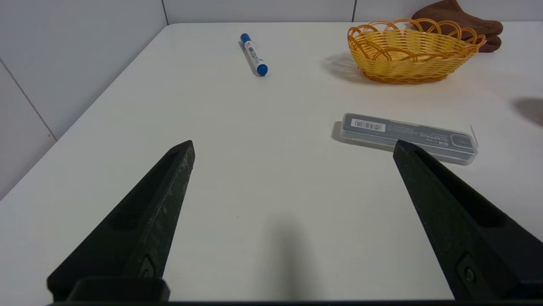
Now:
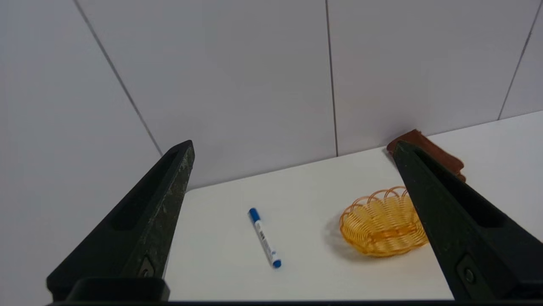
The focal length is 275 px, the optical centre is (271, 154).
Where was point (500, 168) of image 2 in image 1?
[542, 47]
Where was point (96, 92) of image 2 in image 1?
out of view
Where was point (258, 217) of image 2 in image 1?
[248, 39]
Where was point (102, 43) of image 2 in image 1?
out of view
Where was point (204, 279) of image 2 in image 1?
[170, 75]
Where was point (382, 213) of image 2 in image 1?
[399, 44]
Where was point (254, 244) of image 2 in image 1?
[239, 59]
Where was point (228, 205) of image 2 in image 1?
[217, 35]
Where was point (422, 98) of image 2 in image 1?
out of view
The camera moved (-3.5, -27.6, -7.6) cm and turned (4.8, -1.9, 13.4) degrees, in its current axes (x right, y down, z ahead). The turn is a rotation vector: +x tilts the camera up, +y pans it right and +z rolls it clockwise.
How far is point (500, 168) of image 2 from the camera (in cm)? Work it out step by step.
Match in image 1: (542, 47)
Lens distortion: small
Without the rotation = (542, 47) rotated by (-4.8, 1.9, -13.4) degrees = (520, 10)
Parallax in y = 10 - 168 = -158 px
Pixels from centre = 10 - 154 = -144 px
Depth = (focal length · move down - pixels from centre · move ahead) / parallax = (275 · (-27.6) - (-144) · (-7.6)) / (-158) = (-7590 - 1094.4) / (-158) = -8684.4 / (-158) = 55.0 cm
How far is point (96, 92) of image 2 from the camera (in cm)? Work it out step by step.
Match in image 1: out of view, so can't triangulate
Depth by eye ≈ 52.6 cm
